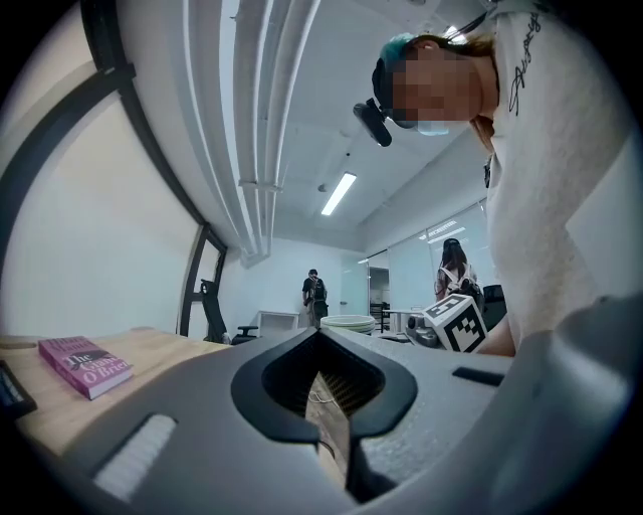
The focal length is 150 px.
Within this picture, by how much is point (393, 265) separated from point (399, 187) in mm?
1748

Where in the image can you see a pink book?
(86, 363)

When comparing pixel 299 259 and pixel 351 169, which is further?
pixel 299 259

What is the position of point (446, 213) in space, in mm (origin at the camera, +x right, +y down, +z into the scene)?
(2190, -672, 2104)

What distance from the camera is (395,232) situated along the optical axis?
3.300 m

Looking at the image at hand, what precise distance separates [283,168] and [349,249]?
276.8 cm

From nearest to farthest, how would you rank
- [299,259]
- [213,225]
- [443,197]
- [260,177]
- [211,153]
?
1. [211,153]
2. [260,177]
3. [213,225]
4. [443,197]
5. [299,259]

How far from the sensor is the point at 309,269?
378.8 cm

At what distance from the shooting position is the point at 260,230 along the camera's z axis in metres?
2.304

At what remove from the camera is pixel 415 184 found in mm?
2767

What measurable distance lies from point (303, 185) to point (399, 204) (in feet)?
7.307

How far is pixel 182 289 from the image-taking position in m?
1.274

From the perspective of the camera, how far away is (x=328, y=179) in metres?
2.848

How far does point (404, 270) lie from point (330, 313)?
2010 millimetres

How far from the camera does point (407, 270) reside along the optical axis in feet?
9.351

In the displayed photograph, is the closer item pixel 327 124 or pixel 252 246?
pixel 327 124

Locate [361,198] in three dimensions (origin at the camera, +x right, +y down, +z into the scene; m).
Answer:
(1.002, -1.291, 3.414)

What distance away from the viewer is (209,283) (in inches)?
52.02
